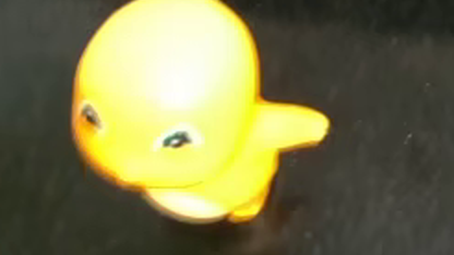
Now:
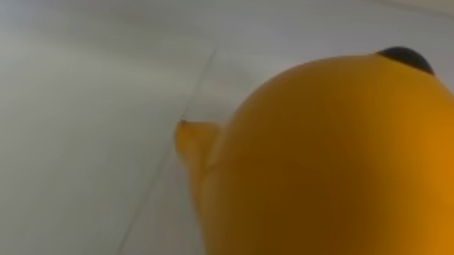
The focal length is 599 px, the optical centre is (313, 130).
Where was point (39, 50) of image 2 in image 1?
out of view
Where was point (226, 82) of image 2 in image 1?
out of view
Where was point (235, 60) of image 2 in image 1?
out of view
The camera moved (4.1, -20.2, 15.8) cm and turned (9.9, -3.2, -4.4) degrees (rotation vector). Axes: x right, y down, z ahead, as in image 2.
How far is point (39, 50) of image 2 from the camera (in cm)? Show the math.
Same point in image 1: out of view, so can't triangulate
Estimated depth ≈ 25.6 cm
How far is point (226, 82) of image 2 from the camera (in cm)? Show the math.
Same point in image 1: out of view, so can't triangulate
Estimated depth ≈ 24.8 cm
